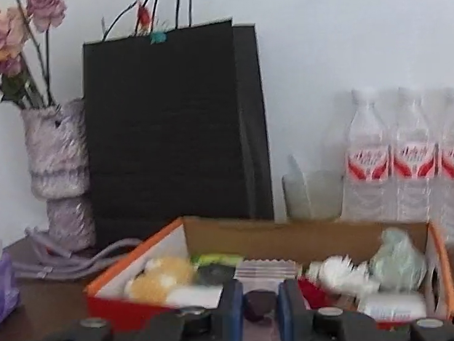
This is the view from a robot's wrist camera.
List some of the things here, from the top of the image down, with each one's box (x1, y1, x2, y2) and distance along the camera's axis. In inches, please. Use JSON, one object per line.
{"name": "black paper bag", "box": [84, 20, 273, 246], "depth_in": 23.6}
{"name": "clear plastic water bottle", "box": [392, 88, 437, 222], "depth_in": 22.5}
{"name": "clear plastic water bottle", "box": [343, 89, 391, 221], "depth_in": 23.8}
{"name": "textured flower vase", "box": [22, 99, 95, 251], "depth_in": 26.1}
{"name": "clear plastic cup", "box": [282, 170, 344, 220], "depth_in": 25.4}

